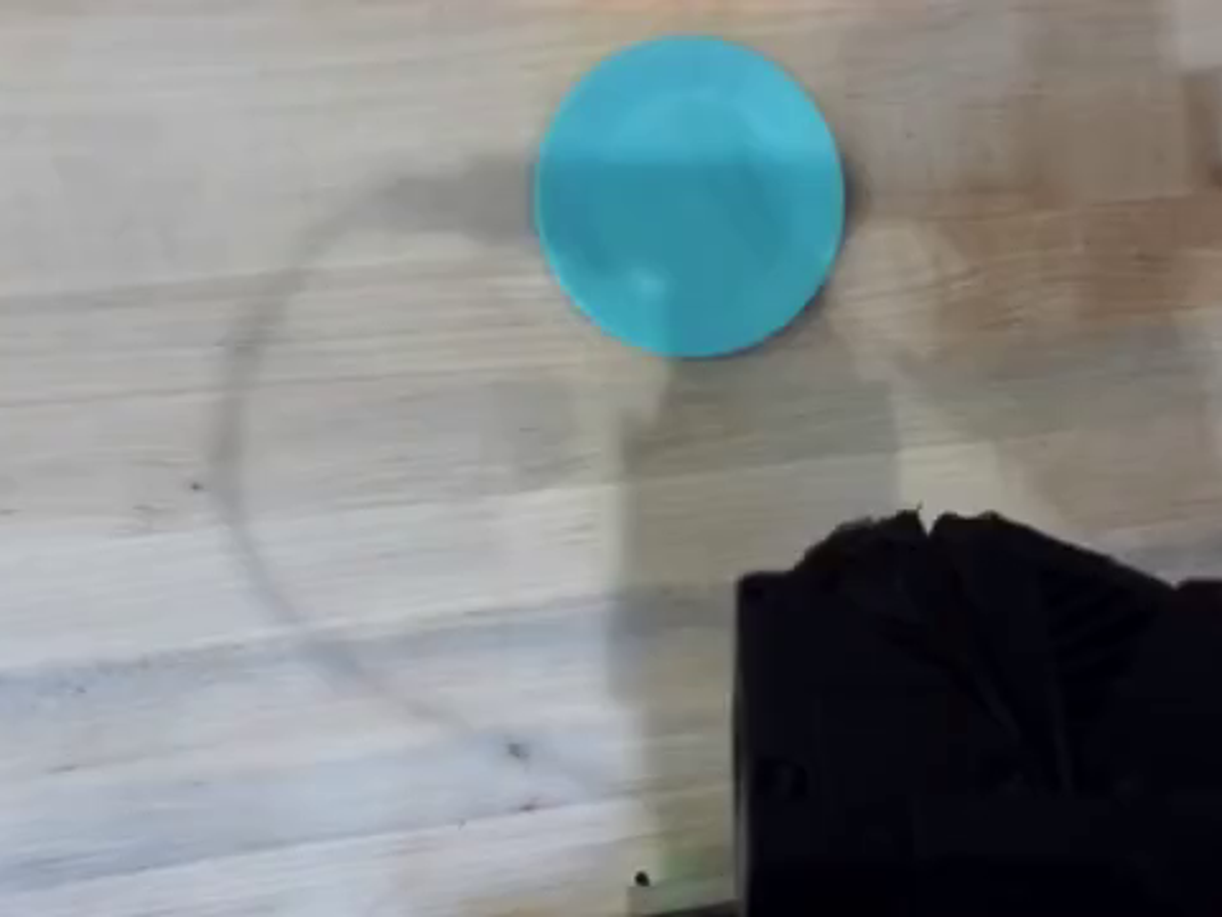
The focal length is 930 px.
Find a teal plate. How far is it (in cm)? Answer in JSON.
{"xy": [691, 161], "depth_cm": 34.6}
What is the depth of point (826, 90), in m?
0.35
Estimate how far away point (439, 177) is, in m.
0.34
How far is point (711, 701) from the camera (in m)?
0.39
